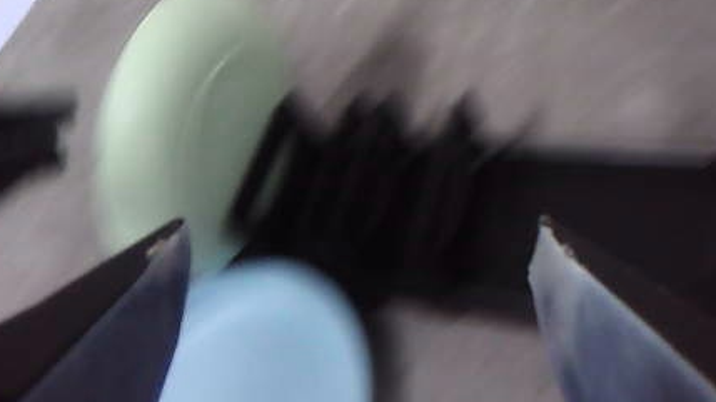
For the fingers to point straight at the blue plate at (259,379), how much horizontal and vertical travel is needed? I need it in cm. Answer: left: 6.5 centimeters, down: 27.0 centimeters
The green plate at (186,114), left of the hand or right of it? Answer: left
How much more forward travel do the fingers need to be level with the rack at (484,194)? I need it in cm. Answer: 30.2 centimeters
How far does the rack at (484,194) sit to either side of the jaws? I need it in cm. Answer: right: 7.7 centimeters
